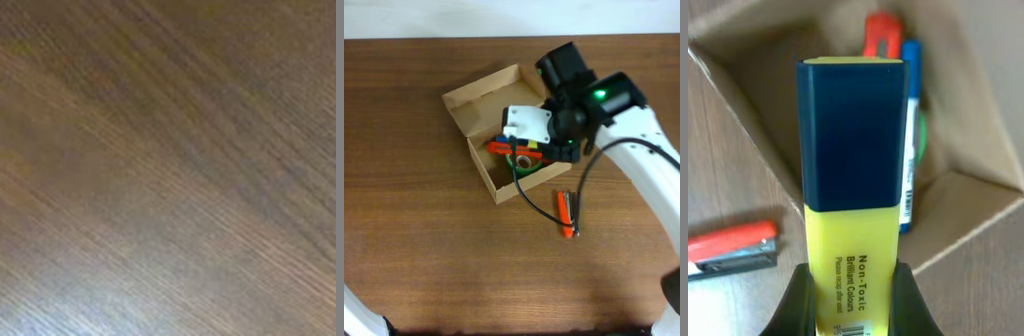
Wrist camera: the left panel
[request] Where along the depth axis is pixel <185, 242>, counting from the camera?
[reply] 13.5 inches
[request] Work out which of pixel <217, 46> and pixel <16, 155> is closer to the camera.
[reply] Pixel <217, 46>
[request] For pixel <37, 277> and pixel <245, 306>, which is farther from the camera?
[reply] Pixel <37, 277>
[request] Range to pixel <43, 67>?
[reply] 14.8 inches
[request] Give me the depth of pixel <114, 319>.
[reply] 14.3 inches
